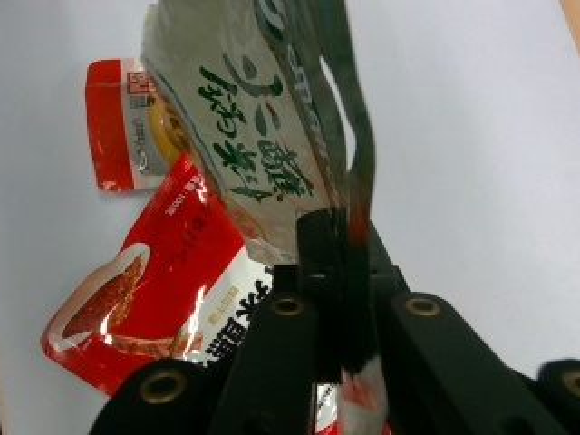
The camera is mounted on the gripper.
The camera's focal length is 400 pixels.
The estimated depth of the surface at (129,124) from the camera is 9.7 in.
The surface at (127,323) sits 8.9 in from the camera.
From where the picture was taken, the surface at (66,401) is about 9.0 in away.
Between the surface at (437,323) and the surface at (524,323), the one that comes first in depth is the surface at (437,323).
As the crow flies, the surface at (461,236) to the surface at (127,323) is 9.5 in.
